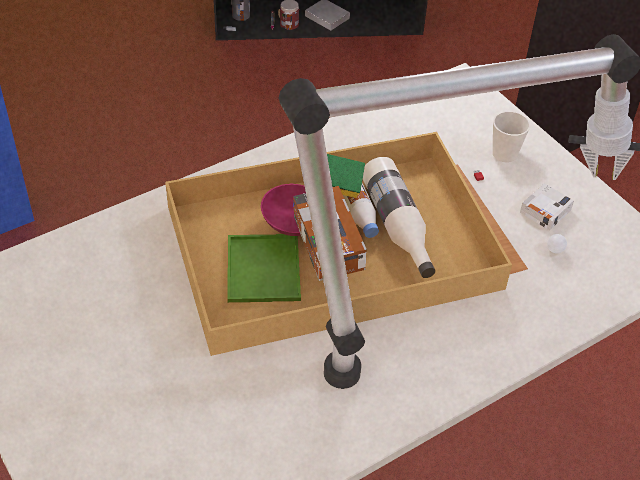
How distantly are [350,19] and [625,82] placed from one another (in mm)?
2573

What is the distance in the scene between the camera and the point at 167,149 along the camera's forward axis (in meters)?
3.545

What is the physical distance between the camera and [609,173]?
3.534 metres

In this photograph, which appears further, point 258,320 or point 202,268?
point 202,268

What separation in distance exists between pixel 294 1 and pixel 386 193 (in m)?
2.047

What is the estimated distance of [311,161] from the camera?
1.438 m

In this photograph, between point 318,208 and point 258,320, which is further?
point 258,320

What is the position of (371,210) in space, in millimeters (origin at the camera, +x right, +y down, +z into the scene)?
(106, -61, 2122)

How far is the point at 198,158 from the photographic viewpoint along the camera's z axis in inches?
138.56

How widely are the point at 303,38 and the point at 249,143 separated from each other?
63.4 centimetres

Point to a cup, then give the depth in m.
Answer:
(509, 135), 2.229 m

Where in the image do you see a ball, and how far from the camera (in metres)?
[557,243], 2.094 metres

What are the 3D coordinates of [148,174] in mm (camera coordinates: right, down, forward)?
(-575, -220, 3459)

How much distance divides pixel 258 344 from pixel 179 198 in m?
0.401

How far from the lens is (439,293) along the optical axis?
1994 millimetres

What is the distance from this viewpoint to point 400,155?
2.265 m

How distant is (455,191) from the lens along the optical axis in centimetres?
219.9

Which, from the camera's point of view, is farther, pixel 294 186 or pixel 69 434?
pixel 294 186

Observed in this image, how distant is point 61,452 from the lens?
1.774 meters
